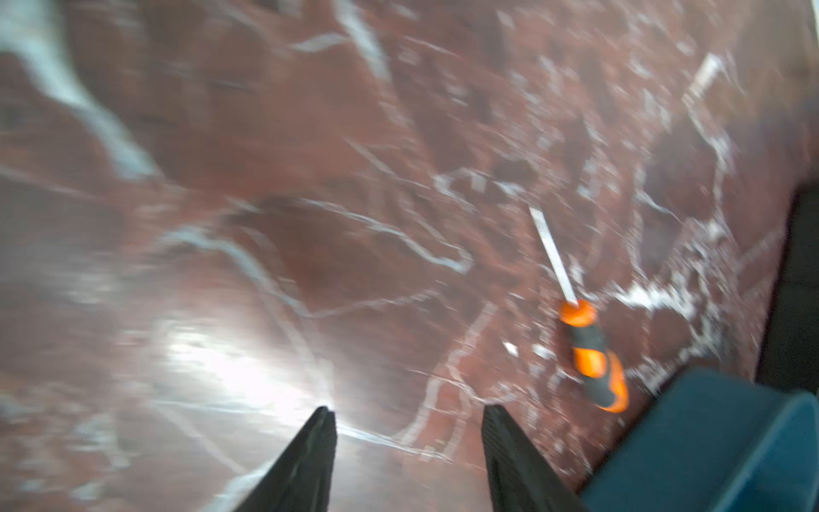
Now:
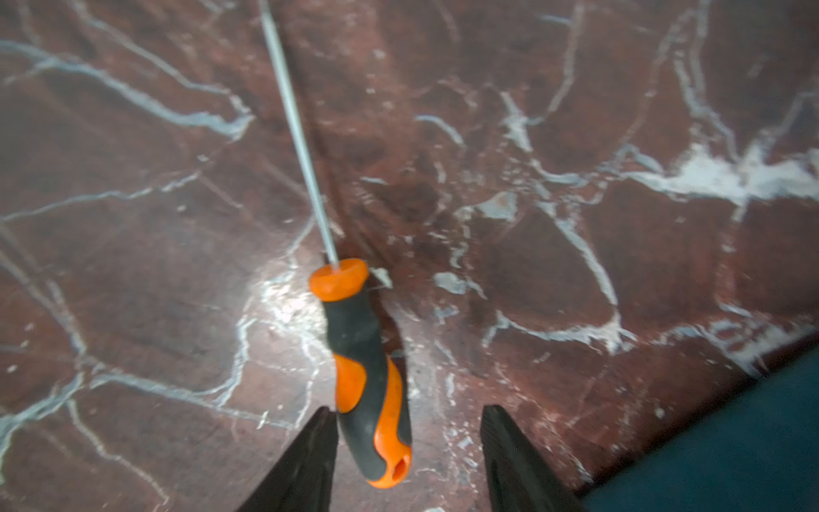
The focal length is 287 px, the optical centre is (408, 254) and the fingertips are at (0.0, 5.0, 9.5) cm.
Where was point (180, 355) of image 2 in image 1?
[389, 409]
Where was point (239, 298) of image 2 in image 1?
[435, 365]
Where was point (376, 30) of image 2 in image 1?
[530, 227]
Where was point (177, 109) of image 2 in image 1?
[434, 255]
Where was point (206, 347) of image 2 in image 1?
[406, 402]
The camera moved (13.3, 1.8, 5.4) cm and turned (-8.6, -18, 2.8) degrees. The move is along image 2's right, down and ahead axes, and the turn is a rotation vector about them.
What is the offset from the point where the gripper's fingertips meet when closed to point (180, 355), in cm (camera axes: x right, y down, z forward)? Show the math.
In image 1: (389, 409)
Lens distortion: small
Without the rotation = (389, 409) rotated by (8.6, 18, -2.8) degrees = (485, 359)
Parallax in x = 485 - 180 = 305 px
Pixels from centre = 485 - 408 = 77 px
Depth = (focal length * move right - pixels from centre * move ahead) / parallax = (287 * 13.3 - 77 * 5.4) / 305 = (3817.1 - 415.8) / 305 = 3401.3 / 305 = 11.2 cm
Right of the camera ≈ -9.0 cm
Down from the camera ≈ 3.6 cm
Offset = (right, down, depth) - fingertips = (-9.0, 3.6, 11.2) - (0.0, 5.0, 9.5) = (-9.0, -1.4, 1.7) cm
Between the fingers? no
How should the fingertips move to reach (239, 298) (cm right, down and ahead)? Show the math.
In image 1: (435, 365)
Lens distortion: small
Without the rotation = (435, 365) rotated by (8.6, 18, -2.8) degrees = (533, 321)
Parallax in x = 533 - 239 = 294 px
Pixels from centre = 533 - 408 = 125 px
Depth = (focal length * move right - pixels from centre * move ahead) / parallax = (287 * 13.3 - 125 * 5.4) / 294 = (3817.1 - 675) / 294 = 3142.1 / 294 = 10.7 cm
Right of the camera = (x - centre x) * depth / focal length = (239 - 408) * 10.7 / 287 = -6.3 cm
Down from the camera = (y - centre y) * depth / focal length = (298 - 254) * 10.7 / 287 = 1.6 cm
Offset = (right, down, depth) - fingertips = (-6.3, 1.6, 10.7) - (0.0, 5.0, 9.5) = (-6.3, -3.4, 1.2) cm
Between the fingers? no
